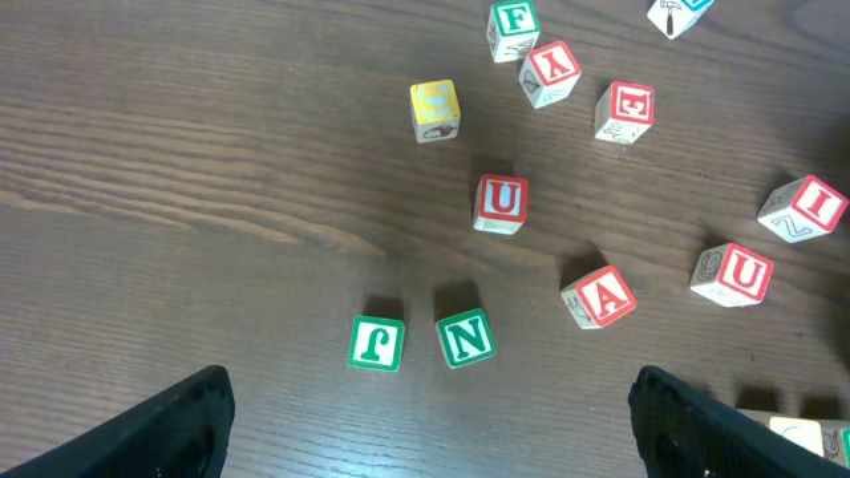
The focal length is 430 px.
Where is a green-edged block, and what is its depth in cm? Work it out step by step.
Location: (465, 333)
Edge pixels: (442, 346), (490, 330)
Size in pixels = √((490 − 442)² + (346 − 330)²) = 51 px
True size ≈ 3.0 cm
Distance from the camera = focal length × true size ÷ size in pixels = 430 × 3.0 ÷ 51 = 25.3 cm
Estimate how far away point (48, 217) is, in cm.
30.1
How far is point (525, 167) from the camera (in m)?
0.317
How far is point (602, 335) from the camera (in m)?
0.290
